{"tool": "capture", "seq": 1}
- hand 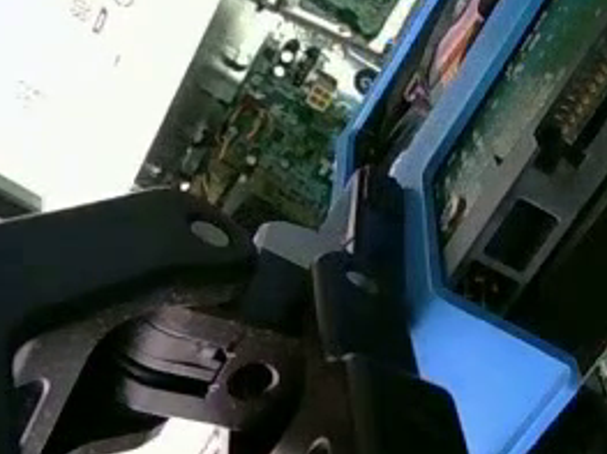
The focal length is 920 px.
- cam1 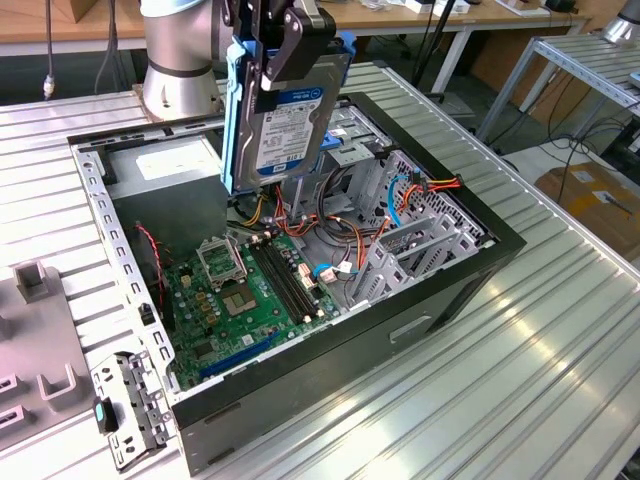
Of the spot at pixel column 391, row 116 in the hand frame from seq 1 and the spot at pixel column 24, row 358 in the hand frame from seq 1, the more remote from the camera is the spot at pixel column 391, row 116 in the hand frame from seq 1.
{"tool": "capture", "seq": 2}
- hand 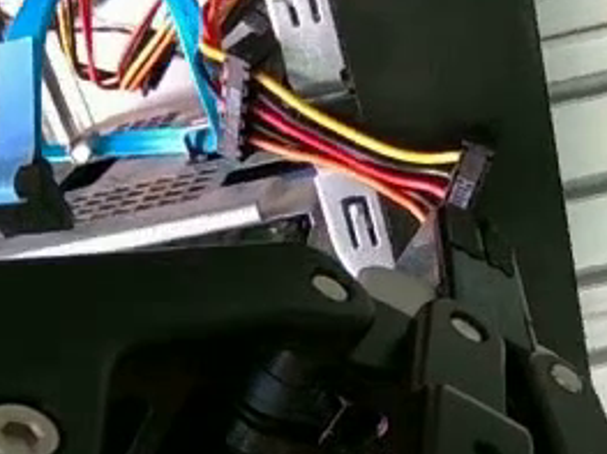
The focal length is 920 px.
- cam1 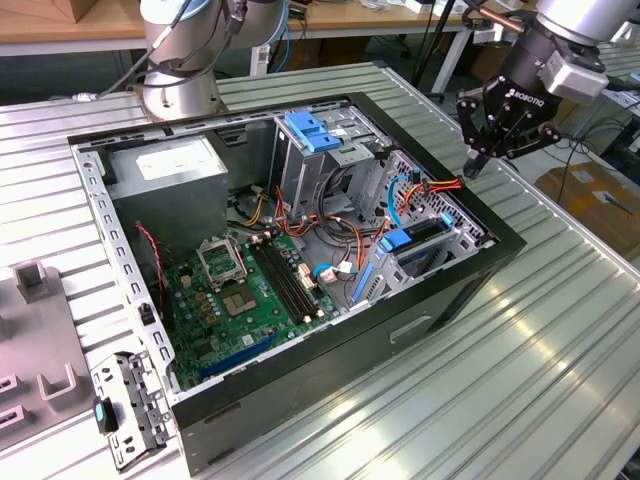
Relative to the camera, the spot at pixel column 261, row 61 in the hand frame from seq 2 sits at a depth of 0.178 meters.
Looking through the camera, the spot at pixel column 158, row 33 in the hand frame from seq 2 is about 0.281 meters away.
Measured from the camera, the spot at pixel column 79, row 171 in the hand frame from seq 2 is 0.299 meters away.
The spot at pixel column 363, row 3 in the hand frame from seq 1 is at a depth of 0.413 meters.
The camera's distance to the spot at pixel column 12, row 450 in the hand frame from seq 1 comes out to 0.073 meters.
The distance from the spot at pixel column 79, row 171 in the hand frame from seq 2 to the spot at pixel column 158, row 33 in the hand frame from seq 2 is 0.051 meters.
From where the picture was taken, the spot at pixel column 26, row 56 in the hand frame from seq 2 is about 0.173 meters away.
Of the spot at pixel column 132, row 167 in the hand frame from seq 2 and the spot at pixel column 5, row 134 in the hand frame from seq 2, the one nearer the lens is the spot at pixel column 5, row 134 in the hand frame from seq 2.
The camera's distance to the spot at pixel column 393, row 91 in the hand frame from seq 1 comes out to 0.232 meters.
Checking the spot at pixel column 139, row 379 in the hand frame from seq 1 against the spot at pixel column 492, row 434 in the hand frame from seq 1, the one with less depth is the spot at pixel column 139, row 379 in the hand frame from seq 1.
